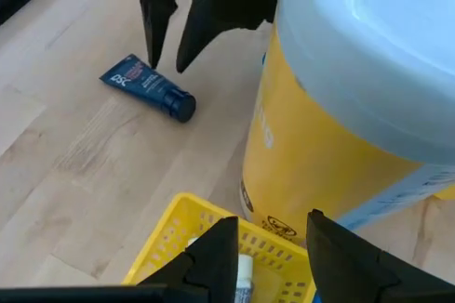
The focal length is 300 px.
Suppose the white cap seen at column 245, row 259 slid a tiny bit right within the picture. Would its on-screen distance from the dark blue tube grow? yes
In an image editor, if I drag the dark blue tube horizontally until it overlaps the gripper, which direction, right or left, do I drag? right
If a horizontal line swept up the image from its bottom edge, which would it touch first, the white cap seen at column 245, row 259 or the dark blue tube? the white cap
